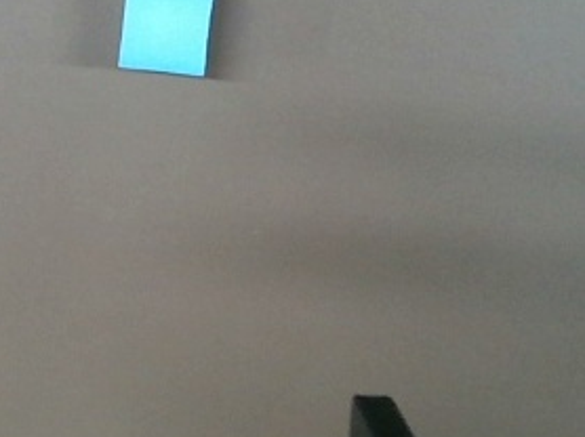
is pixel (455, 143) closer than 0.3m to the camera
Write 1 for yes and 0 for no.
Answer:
0
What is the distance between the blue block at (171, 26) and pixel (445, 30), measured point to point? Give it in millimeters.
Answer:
Around 204mm.
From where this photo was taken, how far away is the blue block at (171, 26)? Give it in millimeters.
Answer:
530mm.
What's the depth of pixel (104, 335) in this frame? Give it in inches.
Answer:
It's about 25.0in away.
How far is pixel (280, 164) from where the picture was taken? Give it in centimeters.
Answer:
61.7cm.
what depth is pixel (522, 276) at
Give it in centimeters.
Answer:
66.0cm, roughly.
